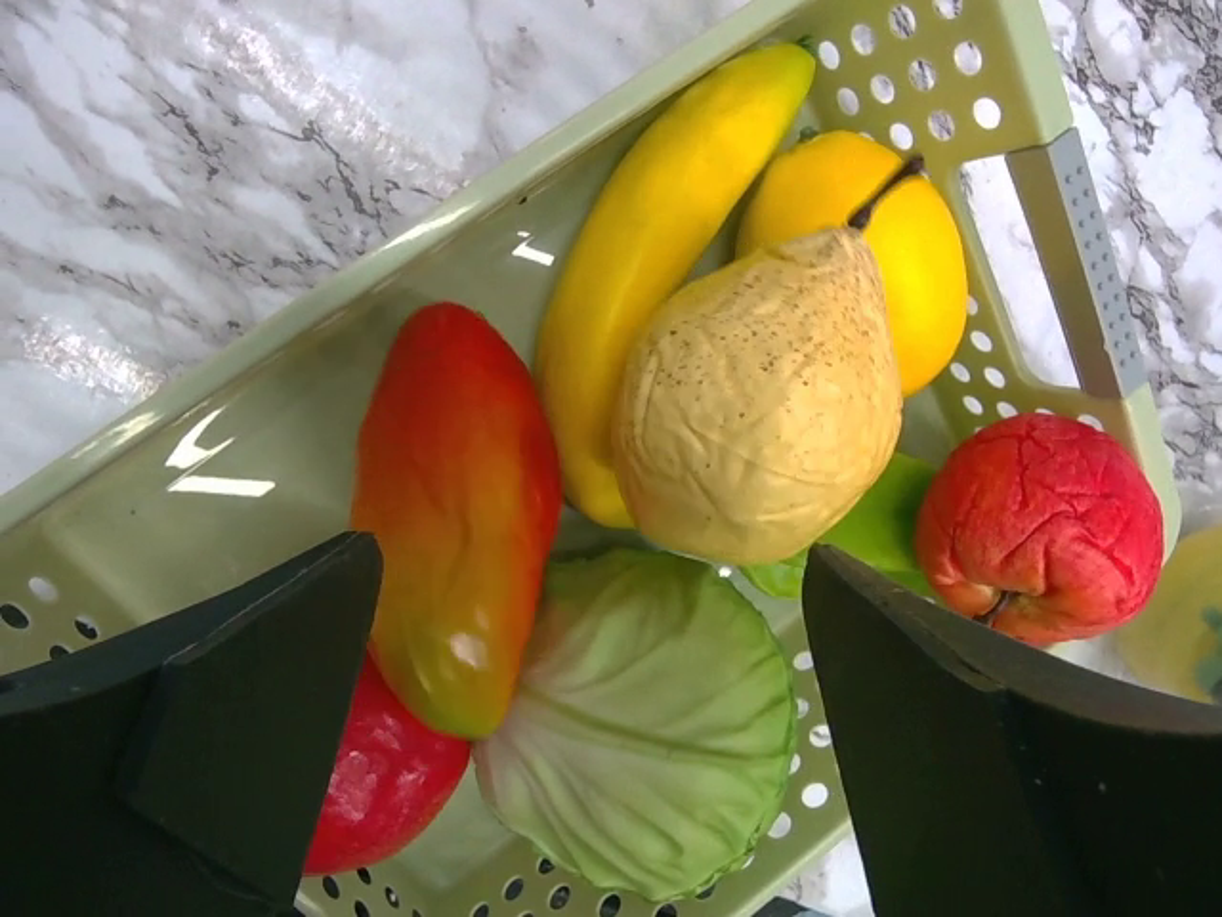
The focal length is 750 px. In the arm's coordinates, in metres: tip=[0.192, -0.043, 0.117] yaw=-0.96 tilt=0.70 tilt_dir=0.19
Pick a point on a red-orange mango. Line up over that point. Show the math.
Red-orange mango: at (459, 499)
Spot straight below the gripper: (537, 505)
Gap right in the picture ≈ -0.019 m
Gap up in the picture ≈ 0.004 m
Picture right, in the arm's axes = (cos(yaw), sin(yaw)) = (cos(-0.96), sin(-0.96)) = (0.574, -0.819)
Picture up, in the arm's axes = (-sin(yaw), cos(yaw)) = (0.819, 0.574)
Move = gap right × picture right + gap up × picture up = -0.019 × (0.574, -0.819) + 0.004 × (0.819, 0.574) = (-0.008, 0.018) m
Goal = tip + move = (0.192, -0.043) + (-0.008, 0.018) = (0.184, -0.025) m
Length of the move = √((-0.008)² + 0.018²) = 0.01970 m
Lined up to begin with (within 0.02 m)? 0.01970 < 0.02, so yes
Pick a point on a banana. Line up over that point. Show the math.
Banana: at (650, 230)
Spot straight below the gripper: (537, 505)
Gap right in the picture ≈ 0.036 m
Gap up in the picture ≈ 0.067 m
Picture right, in the arm's axes = (cos(yaw), sin(yaw)) = (cos(-0.96), sin(-0.96)) = (0.574, -0.819)
Picture up, in the arm's axes = (-sin(yaw), cos(yaw)) = (0.819, 0.574)
Move = gap right × picture right + gap up × picture up = 0.036 × (0.574, -0.819) + 0.067 × (0.819, 0.574) = (0.076, 0.009) m
Goal = tip + move = (0.192, -0.043) + (0.076, 0.009) = (0.268, -0.034) m
Length of the move = √(0.076² + 0.009²) = 0.077 m
Lined up to begin with (within 0.02 m)? 0.077 ≥ 0.02, so no
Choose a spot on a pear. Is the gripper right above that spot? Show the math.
Pear: at (764, 402)
Spot straight below the gripper: (537, 505)
Gap right in the picture ≈ 0.045 m
Gap up in the picture ≈ 0.028 m
Picture right, in the arm's axes = (cos(yaw), sin(yaw)) = (cos(-0.96), sin(-0.96)) = (0.574, -0.819)
Picture up, in the arm's axes = (-sin(yaw), cos(yaw)) = (0.819, 0.574)
Move = gap right × picture right + gap up × picture up = 0.045 × (0.574, -0.819) + 0.028 × (0.819, 0.574) = (0.049, -0.021) m
Goal = tip + move = (0.192, -0.043) + (0.049, -0.021) = (0.241, -0.064) m
Length of the move = √(0.049² + (-0.021)²) = 0.053 m
Lined up (within 0.02 m)? 0.053 ≥ 0.02, so no
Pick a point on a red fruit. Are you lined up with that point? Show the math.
Red fruit: at (1041, 526)
Spot straight below the gripper: (537, 505)
Gap right in the picture ≈ 0.135 m
Gap up in the picture ≈ -0.011 m
Picture right, in the arm's axes = (cos(yaw), sin(yaw)) = (cos(-0.96), sin(-0.96)) = (0.574, -0.819)
Picture up, in the arm's axes = (-sin(yaw), cos(yaw)) = (0.819, 0.574)
Move = gap right × picture right + gap up × picture up = 0.135 × (0.574, -0.819) + (-0.011) × (0.819, 0.574) = (0.068, -0.117) m
Goal = tip + move = (0.192, -0.043) + (0.068, -0.117) = (0.260, -0.160) m
Length of the move = √(0.068² + (-0.117)²) = 0.135 m
Lined up (within 0.02 m)? 0.135 ≥ 0.02, so no
